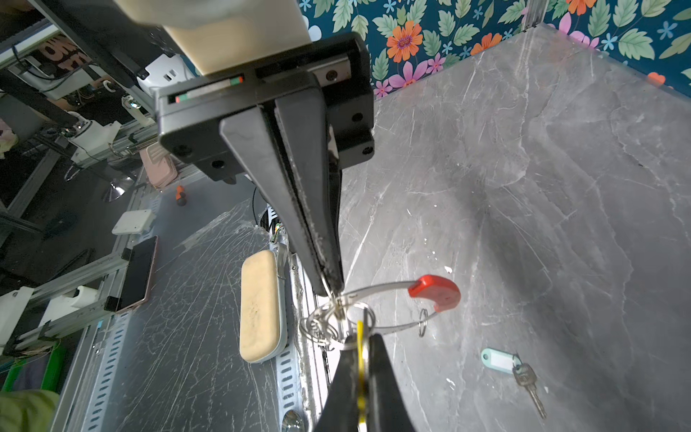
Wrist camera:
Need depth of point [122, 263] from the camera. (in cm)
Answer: 59.9 centimeters, roughly.
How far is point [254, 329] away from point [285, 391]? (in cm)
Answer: Looks like 9.9 centimeters.
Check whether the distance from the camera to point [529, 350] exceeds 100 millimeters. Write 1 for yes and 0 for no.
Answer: 1
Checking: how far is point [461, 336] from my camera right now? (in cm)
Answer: It's roughly 35.2 centimeters from the lens.
